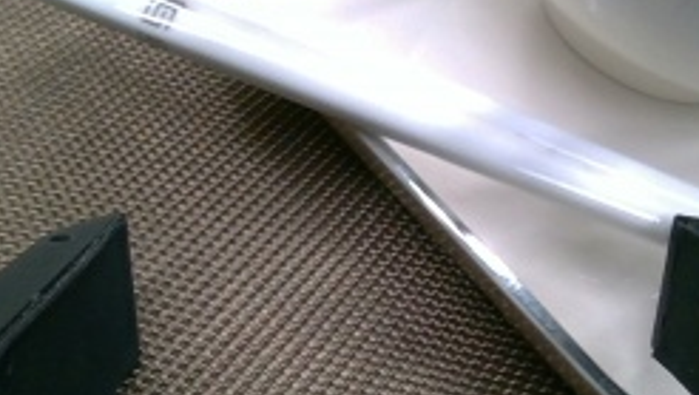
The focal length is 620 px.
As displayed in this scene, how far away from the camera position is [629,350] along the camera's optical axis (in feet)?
0.361

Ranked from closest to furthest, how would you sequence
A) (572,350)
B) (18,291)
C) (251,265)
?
(18,291) < (572,350) < (251,265)

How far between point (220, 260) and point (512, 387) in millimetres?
56

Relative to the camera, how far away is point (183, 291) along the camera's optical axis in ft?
0.346

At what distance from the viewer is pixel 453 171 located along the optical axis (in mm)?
125

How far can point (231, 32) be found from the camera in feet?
0.318

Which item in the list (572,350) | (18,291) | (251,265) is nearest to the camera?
(18,291)

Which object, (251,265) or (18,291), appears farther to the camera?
(251,265)

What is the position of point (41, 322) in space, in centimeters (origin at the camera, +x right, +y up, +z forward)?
(-3.3, -1.3, 6.5)

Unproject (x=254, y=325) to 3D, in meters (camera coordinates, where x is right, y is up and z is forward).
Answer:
(-0.016, -0.022, 0.104)

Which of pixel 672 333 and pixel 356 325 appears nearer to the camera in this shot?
pixel 672 333

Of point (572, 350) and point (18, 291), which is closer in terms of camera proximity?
point (18, 291)

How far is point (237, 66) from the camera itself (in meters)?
0.097

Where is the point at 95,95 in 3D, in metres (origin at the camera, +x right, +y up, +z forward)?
(-0.052, 0.021, 0.124)

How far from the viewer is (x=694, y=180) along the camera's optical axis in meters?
0.135

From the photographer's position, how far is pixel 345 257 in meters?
0.114

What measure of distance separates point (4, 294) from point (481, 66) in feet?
0.361

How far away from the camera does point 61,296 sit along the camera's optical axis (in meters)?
0.069

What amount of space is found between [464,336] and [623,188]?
37 mm

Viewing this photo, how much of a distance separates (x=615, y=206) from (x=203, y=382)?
69 millimetres

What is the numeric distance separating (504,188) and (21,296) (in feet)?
0.287

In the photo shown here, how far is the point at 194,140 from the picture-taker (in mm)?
122

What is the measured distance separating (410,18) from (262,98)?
4.3 centimetres
